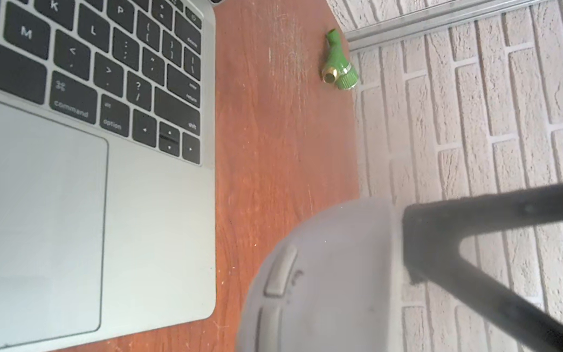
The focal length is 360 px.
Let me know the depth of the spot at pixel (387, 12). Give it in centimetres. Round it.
About 71 cm.
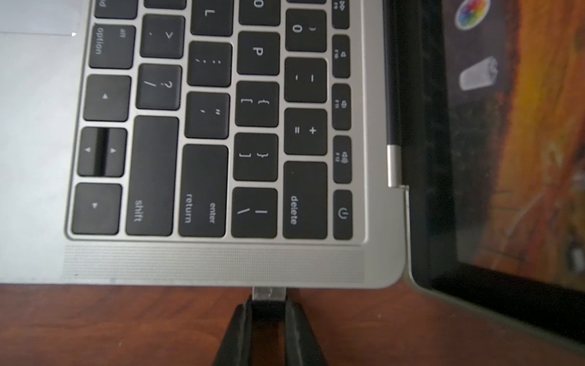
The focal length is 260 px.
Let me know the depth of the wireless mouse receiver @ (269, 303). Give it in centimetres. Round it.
About 10 cm.
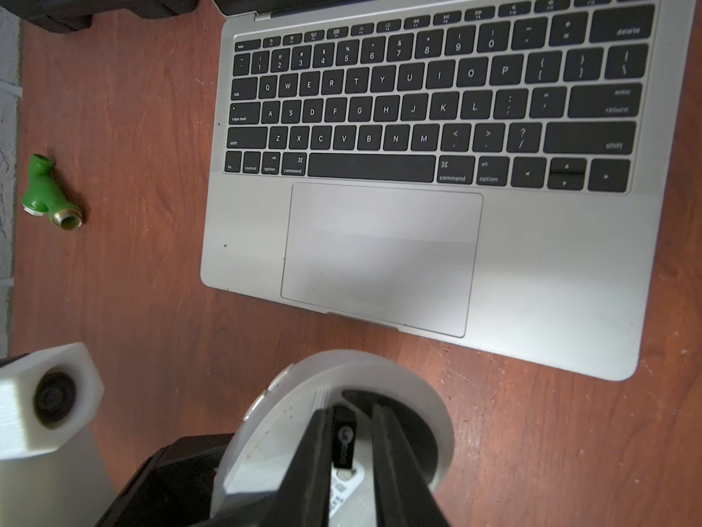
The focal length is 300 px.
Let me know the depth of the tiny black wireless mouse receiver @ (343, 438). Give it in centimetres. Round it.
About 9 cm.
